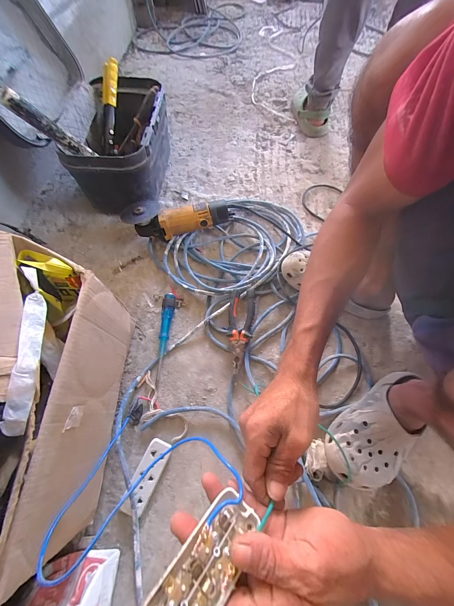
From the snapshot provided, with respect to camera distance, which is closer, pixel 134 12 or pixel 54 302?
pixel 54 302

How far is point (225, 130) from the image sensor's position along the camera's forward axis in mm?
845

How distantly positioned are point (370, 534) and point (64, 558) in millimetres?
431

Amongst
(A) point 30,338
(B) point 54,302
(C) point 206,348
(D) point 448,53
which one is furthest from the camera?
(C) point 206,348

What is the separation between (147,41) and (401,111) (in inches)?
54.35

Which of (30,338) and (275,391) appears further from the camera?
(30,338)

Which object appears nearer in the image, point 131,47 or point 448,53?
point 448,53

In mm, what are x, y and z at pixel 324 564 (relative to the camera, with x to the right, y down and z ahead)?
(67, 179, 166)

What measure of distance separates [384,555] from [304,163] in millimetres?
897

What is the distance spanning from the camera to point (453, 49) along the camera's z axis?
17.5 centimetres

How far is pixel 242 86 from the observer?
3.112 feet

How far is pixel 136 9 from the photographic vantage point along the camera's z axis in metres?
0.99

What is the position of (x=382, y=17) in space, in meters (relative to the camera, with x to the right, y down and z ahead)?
(0.825, -1.515, 1.287)

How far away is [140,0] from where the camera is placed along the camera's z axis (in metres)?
0.98

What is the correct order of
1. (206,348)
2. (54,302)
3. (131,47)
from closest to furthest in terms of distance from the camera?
(54,302), (206,348), (131,47)

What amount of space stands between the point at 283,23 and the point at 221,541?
1834 millimetres

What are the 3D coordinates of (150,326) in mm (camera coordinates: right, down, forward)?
(-173, 53, 547)

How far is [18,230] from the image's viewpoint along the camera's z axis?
52.8 cm

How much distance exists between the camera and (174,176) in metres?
0.75

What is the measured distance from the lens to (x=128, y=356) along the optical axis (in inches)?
20.12

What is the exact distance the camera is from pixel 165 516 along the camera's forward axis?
400mm

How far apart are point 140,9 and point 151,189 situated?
3.230 ft

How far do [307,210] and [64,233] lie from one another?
2.210 ft
